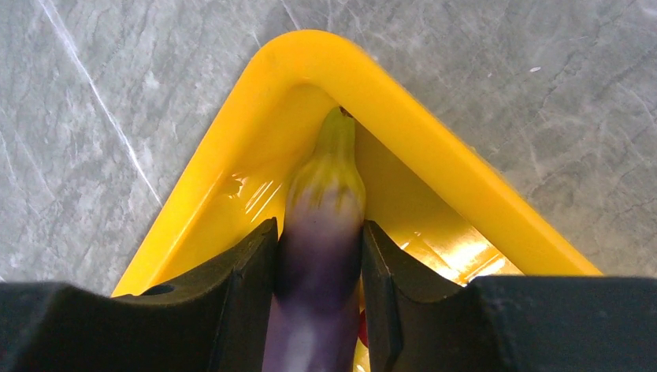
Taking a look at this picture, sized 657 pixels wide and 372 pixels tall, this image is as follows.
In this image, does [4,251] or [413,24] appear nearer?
[413,24]

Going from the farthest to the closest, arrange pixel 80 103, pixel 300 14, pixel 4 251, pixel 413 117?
pixel 4 251
pixel 80 103
pixel 300 14
pixel 413 117

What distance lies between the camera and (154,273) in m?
0.114

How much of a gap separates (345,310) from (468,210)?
0.070 m

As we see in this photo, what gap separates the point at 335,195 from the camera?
0.123 meters

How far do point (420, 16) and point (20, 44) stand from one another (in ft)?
0.687

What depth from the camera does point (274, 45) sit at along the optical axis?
81mm

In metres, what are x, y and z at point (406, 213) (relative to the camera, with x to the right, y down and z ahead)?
(0.033, 0.011, 0.143)

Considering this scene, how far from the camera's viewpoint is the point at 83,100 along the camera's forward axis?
18.4 centimetres

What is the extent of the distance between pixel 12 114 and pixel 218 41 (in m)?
0.150

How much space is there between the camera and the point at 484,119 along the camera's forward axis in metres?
0.127

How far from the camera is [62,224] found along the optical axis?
221mm

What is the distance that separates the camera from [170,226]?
10.8 centimetres

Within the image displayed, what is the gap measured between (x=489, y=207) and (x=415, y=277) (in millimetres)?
24

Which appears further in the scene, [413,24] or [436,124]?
[413,24]

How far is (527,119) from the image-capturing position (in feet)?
0.403

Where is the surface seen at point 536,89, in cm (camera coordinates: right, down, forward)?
(7.4, -3.4, 11.9)

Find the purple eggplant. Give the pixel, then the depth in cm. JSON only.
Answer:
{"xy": [326, 210], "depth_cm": 12.3}
